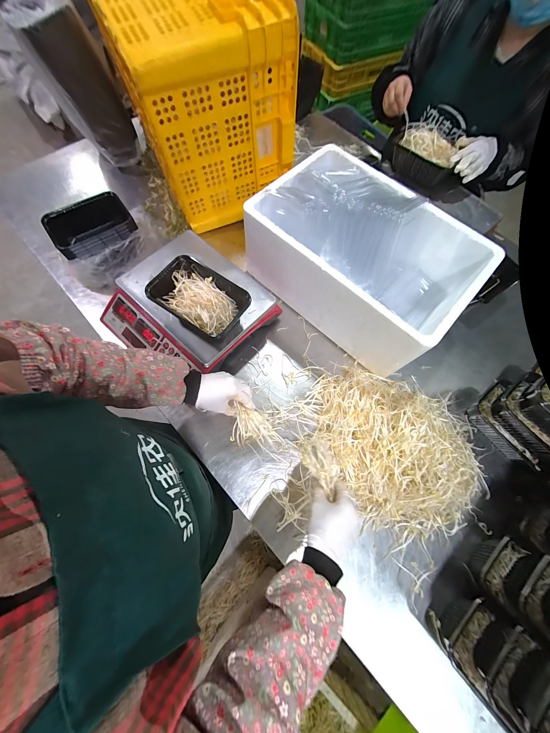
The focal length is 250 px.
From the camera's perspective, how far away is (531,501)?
524mm

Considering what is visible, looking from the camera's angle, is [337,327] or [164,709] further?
[337,327]

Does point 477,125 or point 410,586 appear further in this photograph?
point 477,125

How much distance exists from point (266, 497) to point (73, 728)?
0.39 meters

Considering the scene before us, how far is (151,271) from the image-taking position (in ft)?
1.89

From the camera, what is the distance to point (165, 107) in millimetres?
483

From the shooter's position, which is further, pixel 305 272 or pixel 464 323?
pixel 464 323

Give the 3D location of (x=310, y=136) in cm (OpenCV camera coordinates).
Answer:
(13.6, -87.3, 95.3)

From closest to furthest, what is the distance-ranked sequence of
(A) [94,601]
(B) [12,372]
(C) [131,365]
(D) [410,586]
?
(A) [94,601], (B) [12,372], (C) [131,365], (D) [410,586]

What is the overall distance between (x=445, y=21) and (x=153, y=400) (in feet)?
3.91

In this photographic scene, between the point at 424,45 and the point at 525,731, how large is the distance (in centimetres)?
145.0

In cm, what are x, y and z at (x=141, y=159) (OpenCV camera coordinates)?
(-43.0, -66.6, 80.8)

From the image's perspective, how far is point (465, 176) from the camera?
25.85 inches

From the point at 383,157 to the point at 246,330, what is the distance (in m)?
0.94

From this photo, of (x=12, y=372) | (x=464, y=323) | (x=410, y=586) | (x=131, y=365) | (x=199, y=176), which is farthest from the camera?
(x=464, y=323)

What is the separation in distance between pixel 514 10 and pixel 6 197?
1.40m

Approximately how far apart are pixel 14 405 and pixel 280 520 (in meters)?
0.47

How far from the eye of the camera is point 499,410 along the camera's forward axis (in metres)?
0.53

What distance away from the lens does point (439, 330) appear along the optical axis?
1.463 ft

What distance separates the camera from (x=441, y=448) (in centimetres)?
49.8

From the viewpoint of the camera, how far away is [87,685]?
0.16m

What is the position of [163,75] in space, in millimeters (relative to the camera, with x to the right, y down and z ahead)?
(-193, -505, 435)

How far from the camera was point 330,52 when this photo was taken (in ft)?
4.63
